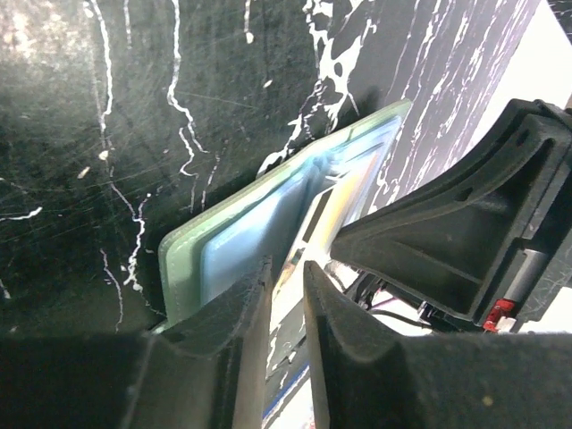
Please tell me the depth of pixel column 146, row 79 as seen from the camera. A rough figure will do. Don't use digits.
Eighty-two millimetres

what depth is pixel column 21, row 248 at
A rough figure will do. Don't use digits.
Seventy-eight millimetres

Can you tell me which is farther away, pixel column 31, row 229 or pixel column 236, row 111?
Pixel column 236, row 111

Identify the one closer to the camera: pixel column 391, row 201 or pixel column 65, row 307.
Pixel column 65, row 307

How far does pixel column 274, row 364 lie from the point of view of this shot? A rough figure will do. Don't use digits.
Two hundred ninety-eight millimetres

